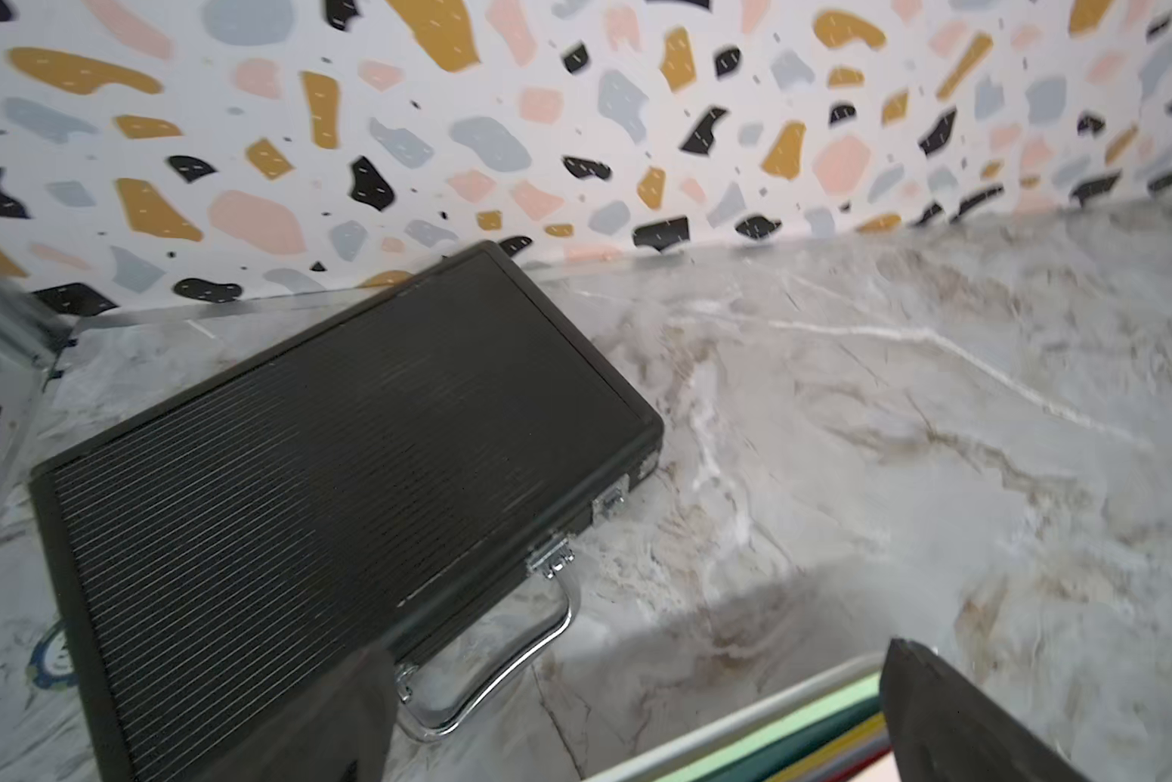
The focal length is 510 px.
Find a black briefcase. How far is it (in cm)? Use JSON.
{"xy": [317, 511], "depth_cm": 27.0}
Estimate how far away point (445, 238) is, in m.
0.435
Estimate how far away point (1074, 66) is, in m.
0.449
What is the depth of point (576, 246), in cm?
47.3
